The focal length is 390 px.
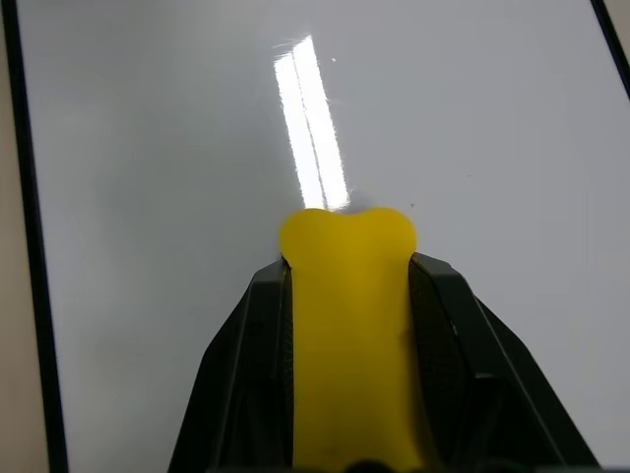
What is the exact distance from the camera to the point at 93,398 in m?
0.096

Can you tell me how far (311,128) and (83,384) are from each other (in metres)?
0.094

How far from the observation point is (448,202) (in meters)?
0.117

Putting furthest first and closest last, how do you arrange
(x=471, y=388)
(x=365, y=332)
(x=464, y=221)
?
(x=464, y=221) → (x=365, y=332) → (x=471, y=388)

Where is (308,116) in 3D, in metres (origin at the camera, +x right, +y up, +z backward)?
(0.000, 0.037, -0.119)

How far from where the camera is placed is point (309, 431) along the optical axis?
7.6 centimetres

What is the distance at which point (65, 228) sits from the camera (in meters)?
0.106

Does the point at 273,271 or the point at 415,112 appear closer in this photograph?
the point at 273,271

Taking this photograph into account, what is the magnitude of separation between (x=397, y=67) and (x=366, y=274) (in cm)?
7.3

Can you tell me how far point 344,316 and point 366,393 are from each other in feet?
0.053

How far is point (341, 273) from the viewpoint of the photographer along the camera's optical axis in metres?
0.088

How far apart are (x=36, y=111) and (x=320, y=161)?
0.083 metres

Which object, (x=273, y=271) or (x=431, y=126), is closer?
(x=273, y=271)

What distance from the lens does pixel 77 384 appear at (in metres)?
0.097

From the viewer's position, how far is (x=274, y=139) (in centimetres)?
11.7

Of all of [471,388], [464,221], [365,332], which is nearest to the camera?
[471,388]

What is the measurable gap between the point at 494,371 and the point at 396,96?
90mm

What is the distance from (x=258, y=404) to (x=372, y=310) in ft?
0.113

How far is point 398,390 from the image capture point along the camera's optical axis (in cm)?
7.9

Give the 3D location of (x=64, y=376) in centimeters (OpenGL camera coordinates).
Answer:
(-6.3, -3.6, -9.8)

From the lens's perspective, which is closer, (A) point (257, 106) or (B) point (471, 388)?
(B) point (471, 388)

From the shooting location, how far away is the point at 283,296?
0.077m

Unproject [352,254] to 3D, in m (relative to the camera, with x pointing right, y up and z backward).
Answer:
(0.010, -0.004, -0.090)
